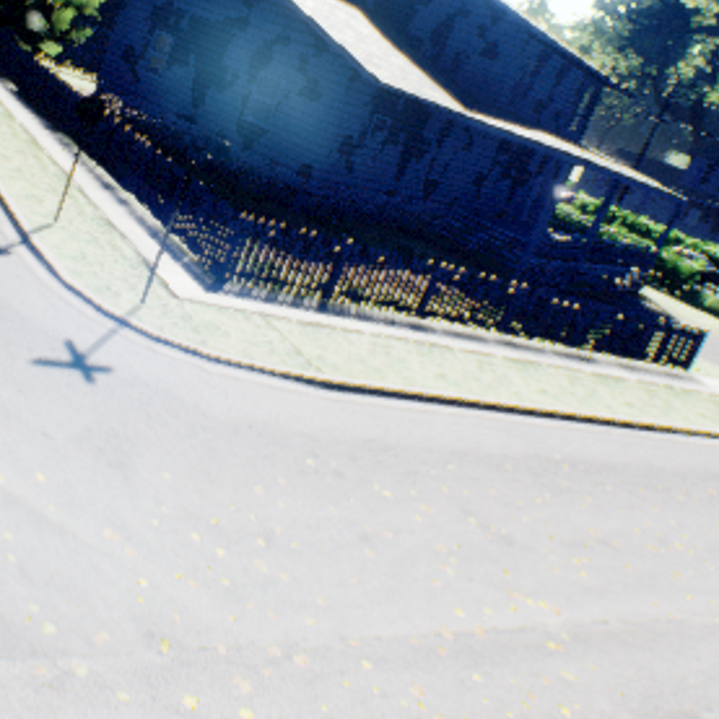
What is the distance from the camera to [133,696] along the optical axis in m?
5.69

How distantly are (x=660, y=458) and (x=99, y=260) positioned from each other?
33.3ft

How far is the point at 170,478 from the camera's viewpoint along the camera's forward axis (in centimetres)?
815

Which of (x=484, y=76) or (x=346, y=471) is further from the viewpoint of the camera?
(x=484, y=76)

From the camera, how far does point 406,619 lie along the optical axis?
7.97 m

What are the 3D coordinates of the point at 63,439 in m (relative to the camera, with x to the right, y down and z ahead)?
(-2.82, 0.75, 7.85)

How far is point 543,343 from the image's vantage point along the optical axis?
20484mm

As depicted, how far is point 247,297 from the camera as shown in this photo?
14.2 m

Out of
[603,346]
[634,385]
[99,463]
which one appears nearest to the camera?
[99,463]

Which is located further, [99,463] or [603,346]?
[603,346]

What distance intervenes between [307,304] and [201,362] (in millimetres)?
4603

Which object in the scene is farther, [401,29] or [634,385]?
[401,29]

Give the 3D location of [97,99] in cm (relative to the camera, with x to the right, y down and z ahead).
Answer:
(-430, -426, 1274)

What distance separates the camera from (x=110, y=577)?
6538 millimetres

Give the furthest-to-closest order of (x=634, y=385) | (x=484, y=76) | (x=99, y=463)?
(x=484, y=76) → (x=634, y=385) → (x=99, y=463)

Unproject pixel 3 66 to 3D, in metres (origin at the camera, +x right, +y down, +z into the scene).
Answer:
(-12.63, -10.35, 26.69)

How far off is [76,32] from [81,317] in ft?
75.1

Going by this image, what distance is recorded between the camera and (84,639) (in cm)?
588

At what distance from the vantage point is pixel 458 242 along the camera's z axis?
31786mm

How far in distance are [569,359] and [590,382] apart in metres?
1.42

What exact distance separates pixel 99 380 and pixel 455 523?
4248 millimetres

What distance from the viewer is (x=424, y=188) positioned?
29884 mm

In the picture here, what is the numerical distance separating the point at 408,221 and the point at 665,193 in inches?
447
